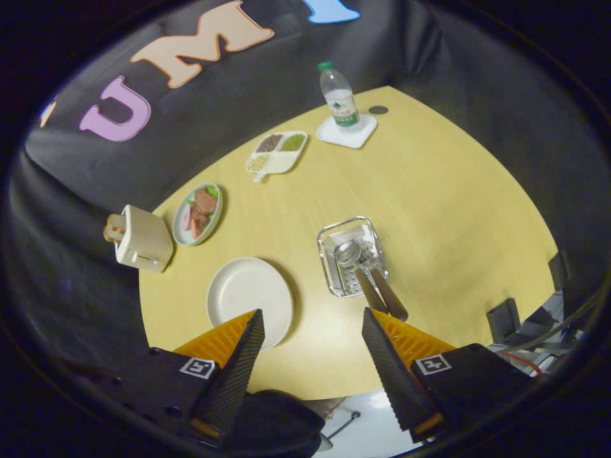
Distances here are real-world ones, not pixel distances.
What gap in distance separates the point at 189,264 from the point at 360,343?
1.586ft

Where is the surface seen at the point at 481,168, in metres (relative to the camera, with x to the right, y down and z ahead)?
(0.379, -0.159, 0.314)

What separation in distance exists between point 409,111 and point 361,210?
1.346 ft

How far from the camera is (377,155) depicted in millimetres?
433

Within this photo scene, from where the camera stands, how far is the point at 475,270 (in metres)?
0.254

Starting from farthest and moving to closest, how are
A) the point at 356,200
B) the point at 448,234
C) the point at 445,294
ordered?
the point at 356,200 > the point at 448,234 > the point at 445,294

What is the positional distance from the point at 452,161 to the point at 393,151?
0.463 ft

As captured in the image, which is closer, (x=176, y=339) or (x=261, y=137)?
(x=176, y=339)

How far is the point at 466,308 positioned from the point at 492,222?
0.187m

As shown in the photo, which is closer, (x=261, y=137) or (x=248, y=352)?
(x=248, y=352)

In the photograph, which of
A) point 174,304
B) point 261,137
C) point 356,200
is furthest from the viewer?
point 261,137

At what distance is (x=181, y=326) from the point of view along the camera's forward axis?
0.426 m

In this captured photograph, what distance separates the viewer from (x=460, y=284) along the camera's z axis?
0.256 meters

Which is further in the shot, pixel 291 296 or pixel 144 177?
pixel 144 177

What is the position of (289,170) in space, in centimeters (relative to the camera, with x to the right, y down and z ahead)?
(-4.3, -17.4, 51.7)

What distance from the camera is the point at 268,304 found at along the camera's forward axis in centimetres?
36.5

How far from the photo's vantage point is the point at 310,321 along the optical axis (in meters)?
0.325

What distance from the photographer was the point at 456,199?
31.7cm

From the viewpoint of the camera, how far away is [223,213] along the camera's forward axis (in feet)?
1.792

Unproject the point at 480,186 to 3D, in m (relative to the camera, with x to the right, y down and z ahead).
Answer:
(0.351, -0.104, 0.302)

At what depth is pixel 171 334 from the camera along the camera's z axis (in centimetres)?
42.8

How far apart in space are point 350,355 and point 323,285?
0.486 ft

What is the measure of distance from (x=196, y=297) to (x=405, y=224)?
50.8 centimetres
